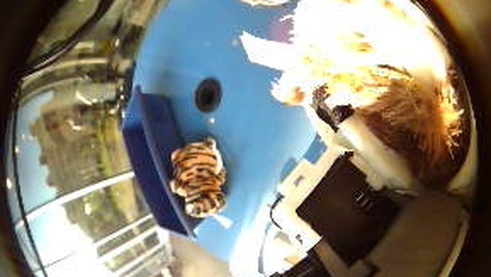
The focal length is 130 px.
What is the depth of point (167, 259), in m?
3.135
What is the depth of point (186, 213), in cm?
25.7
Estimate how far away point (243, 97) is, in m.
0.216
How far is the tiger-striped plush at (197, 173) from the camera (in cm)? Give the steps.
True span: about 14.2 cm
Opposite edges: (197, 141), (197, 216)
Span in the image = 216 - 141 = 75 px
Distance = focal length * true span / span in the image = 130 * 14.2 / 75 = 24.6 cm
